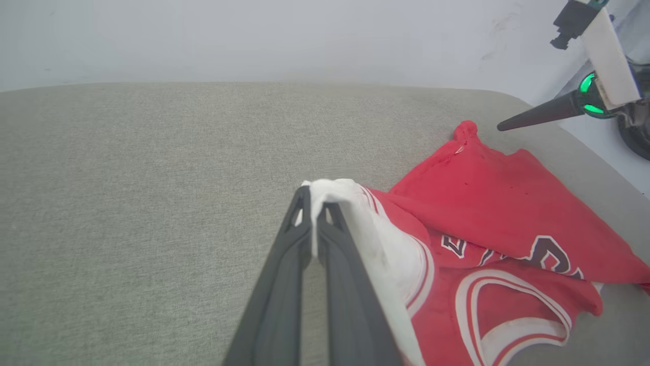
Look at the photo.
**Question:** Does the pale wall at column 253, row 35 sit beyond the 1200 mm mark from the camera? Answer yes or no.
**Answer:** no

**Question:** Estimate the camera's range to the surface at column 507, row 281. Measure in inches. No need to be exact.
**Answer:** From the viewpoint of this photo, the surface at column 507, row 281 is 9 in away.

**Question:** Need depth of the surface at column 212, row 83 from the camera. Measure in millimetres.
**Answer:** Looking through the camera, the surface at column 212, row 83 is about 402 mm away.

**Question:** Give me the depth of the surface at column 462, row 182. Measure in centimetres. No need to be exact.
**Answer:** The surface at column 462, row 182 lies at roughly 31 cm from the camera.

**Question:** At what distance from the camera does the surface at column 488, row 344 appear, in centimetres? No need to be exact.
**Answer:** In camera coordinates, the surface at column 488, row 344 has a depth of 19 cm.

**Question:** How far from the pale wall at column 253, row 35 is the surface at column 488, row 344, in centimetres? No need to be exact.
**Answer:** The vector from the surface at column 488, row 344 to the pale wall at column 253, row 35 has a length of 62 cm.

